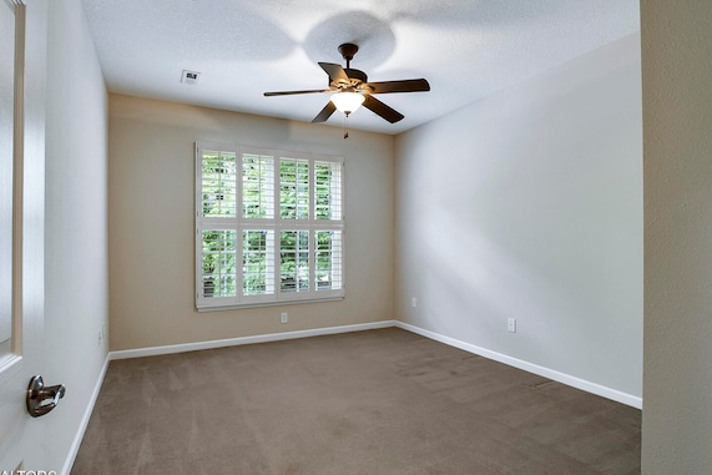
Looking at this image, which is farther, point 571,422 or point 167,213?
point 167,213

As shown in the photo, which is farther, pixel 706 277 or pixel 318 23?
pixel 318 23

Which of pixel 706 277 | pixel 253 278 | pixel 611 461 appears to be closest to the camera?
pixel 706 277

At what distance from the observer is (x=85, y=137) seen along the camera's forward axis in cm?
249

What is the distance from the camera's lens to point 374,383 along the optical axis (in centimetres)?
332

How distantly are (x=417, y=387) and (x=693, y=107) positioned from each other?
277cm

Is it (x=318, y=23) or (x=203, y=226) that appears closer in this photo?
(x=318, y=23)

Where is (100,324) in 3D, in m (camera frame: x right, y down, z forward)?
(-2.20, 0.75, 3.23)

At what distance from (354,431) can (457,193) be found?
2.89 meters

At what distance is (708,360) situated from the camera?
969mm

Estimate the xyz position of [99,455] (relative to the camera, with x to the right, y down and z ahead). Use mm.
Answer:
(-1466, 1244, 2143)

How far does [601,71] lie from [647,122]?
2.47 metres

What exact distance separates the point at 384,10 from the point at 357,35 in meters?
0.35

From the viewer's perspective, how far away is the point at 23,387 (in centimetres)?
69

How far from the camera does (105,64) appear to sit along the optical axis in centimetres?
318

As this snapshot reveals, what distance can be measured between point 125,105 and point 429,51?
310 centimetres

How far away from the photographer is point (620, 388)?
2979 millimetres

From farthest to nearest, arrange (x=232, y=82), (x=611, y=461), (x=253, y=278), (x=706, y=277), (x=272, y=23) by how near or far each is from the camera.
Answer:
1. (x=253, y=278)
2. (x=232, y=82)
3. (x=272, y=23)
4. (x=611, y=461)
5. (x=706, y=277)

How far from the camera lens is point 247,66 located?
3284mm

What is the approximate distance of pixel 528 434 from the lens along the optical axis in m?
2.48

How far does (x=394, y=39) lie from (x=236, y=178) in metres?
2.42

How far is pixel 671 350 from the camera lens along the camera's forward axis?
1.04 metres

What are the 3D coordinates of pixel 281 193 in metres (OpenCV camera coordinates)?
(-0.93, -0.54, 4.69)
